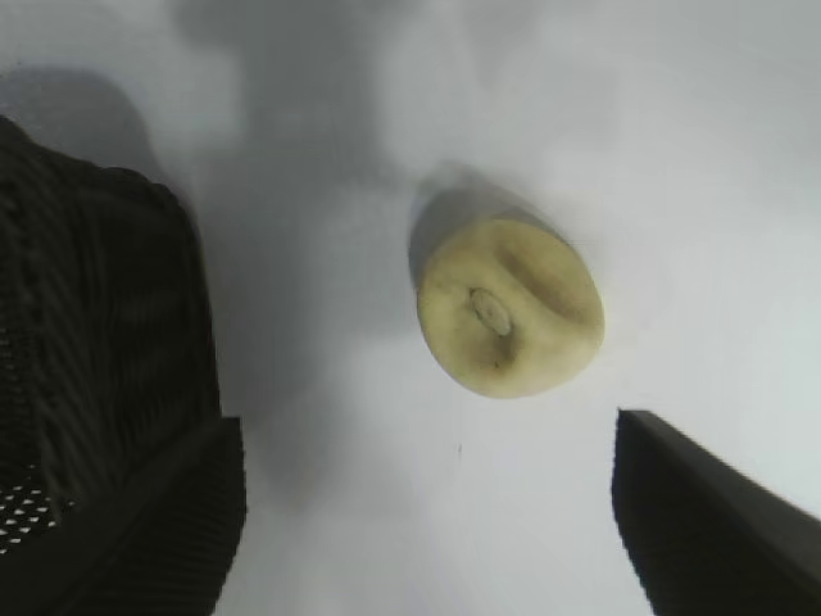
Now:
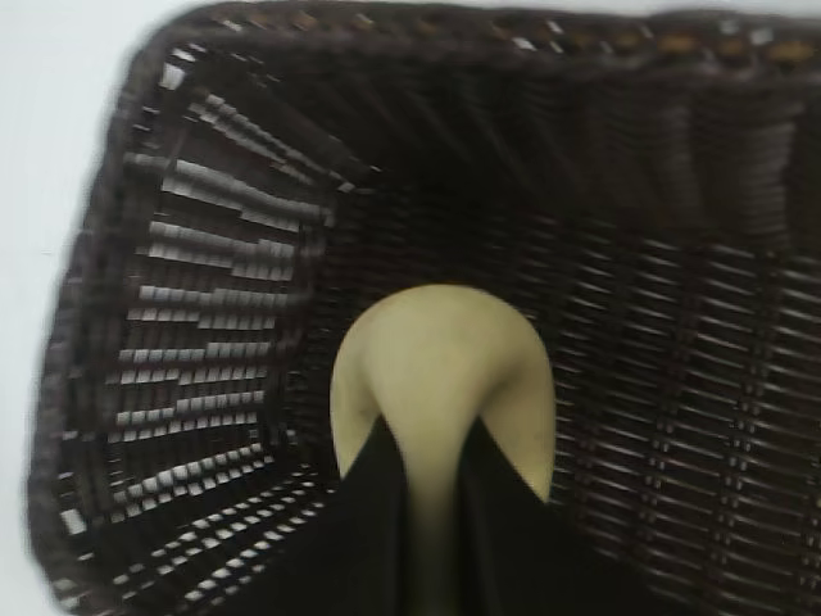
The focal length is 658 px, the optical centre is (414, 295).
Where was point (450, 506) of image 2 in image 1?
on the gripper
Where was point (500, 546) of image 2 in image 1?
on the gripper
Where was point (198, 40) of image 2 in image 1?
out of view
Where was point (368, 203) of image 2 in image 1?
out of view
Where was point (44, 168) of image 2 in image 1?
out of view
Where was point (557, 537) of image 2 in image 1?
on the gripper
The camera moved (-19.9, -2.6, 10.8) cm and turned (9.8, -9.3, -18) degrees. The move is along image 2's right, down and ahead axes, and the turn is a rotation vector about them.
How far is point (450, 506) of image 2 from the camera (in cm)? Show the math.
Match in image 1: it moves with the camera, so can't triangulate
Depth: about 9.9 cm
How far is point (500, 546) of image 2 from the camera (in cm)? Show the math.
Match in image 1: it moves with the camera, so can't triangulate
Depth: about 7.7 cm
